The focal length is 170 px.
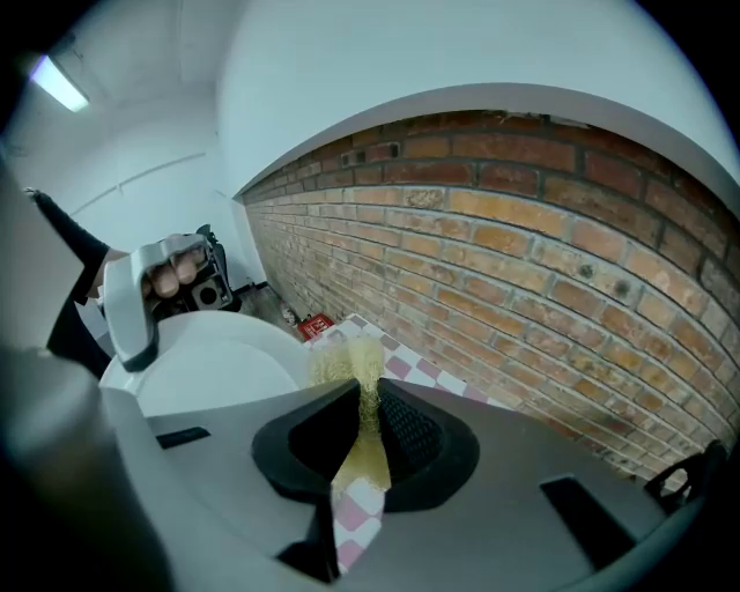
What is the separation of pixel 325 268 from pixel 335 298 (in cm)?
17.2

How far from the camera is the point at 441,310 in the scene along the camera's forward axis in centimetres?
47.4

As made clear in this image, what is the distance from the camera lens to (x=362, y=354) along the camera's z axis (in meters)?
0.111

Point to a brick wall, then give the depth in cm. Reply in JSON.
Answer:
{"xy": [520, 256], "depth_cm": 27.3}

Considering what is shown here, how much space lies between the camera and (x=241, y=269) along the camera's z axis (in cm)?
239.4

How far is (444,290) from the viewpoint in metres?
0.439

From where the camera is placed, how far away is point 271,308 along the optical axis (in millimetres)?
2203

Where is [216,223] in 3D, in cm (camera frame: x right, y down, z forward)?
(-212.6, -101.1, 190.1)

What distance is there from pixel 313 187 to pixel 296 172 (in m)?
0.180

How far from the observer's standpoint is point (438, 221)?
0.373m

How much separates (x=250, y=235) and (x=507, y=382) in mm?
3042

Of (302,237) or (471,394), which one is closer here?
(471,394)

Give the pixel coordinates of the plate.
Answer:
[214, 364]

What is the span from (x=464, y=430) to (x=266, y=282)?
3.138 meters

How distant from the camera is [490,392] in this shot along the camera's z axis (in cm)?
43.7

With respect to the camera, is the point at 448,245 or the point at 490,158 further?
the point at 448,245

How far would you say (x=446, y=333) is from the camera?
19.26 inches

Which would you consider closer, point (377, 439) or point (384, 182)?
point (377, 439)

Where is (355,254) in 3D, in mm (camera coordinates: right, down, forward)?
(-48, -155, 656)
